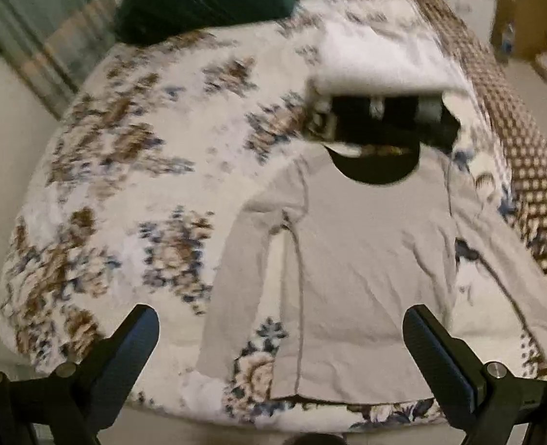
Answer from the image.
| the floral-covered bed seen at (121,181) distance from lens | 740 mm |
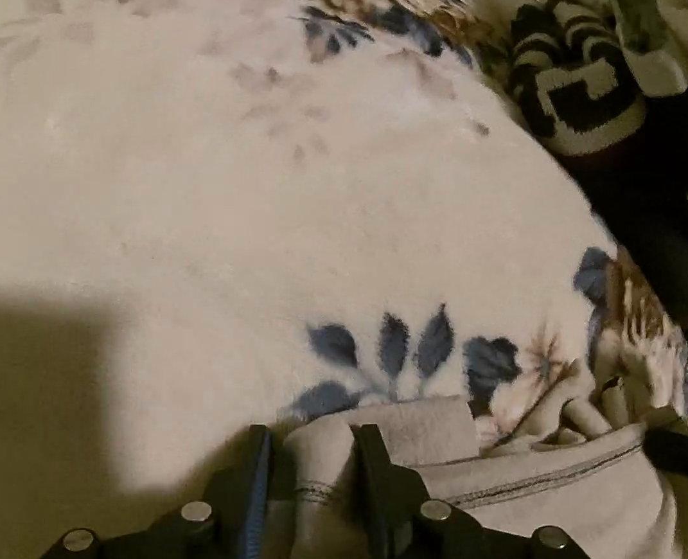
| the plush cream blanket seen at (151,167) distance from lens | 103 mm |
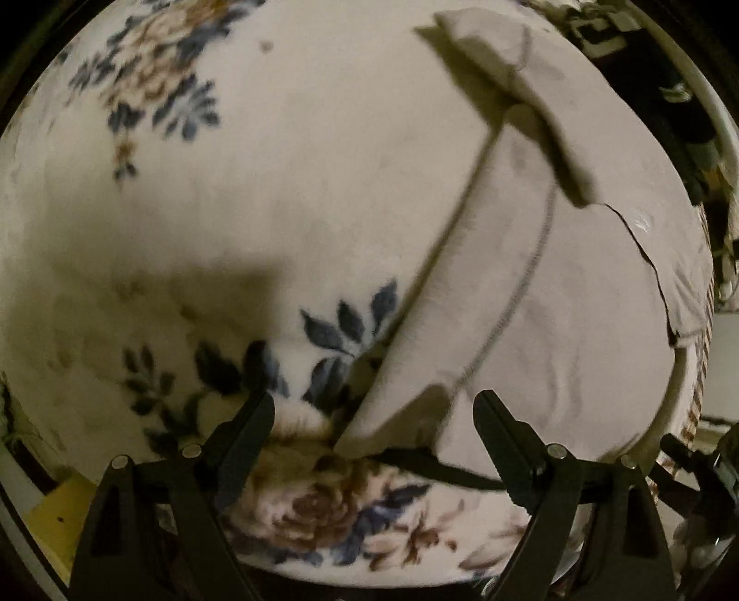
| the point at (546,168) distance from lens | 106 mm |
